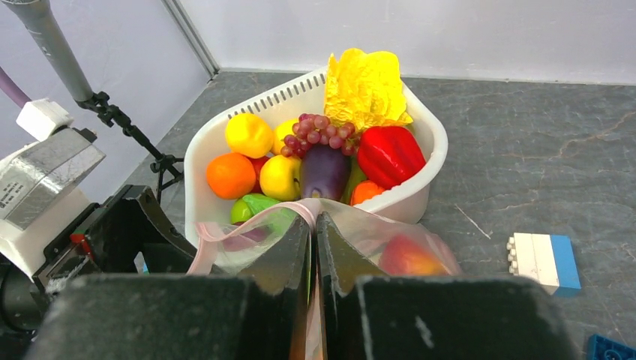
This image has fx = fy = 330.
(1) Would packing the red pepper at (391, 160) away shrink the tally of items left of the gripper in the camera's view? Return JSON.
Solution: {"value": "no"}
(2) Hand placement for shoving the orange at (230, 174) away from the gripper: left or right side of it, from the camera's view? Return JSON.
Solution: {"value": "right"}
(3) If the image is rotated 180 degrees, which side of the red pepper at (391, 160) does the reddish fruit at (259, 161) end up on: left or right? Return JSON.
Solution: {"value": "right"}
